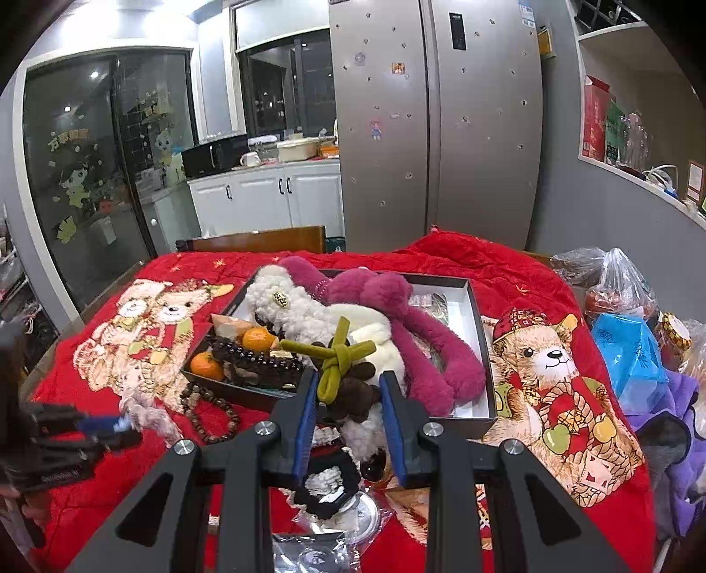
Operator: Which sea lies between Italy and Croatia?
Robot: The Adriatic Sea
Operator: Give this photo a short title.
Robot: Plush toys on a red bear blanket
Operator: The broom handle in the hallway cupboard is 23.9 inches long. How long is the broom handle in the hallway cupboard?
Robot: The broom handle is 23.9 inches long.
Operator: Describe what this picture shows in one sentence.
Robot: A robot gripper with blue-tipped jaws reaches towards a box of plush toys and orange fruit on a red, bear-patterned cover, with a kitchen counter and a large fridge behind.
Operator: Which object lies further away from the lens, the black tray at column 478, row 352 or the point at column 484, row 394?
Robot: the black tray at column 478, row 352
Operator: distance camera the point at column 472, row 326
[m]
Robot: 0.297m
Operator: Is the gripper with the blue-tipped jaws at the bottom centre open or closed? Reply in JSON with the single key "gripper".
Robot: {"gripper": "open"}
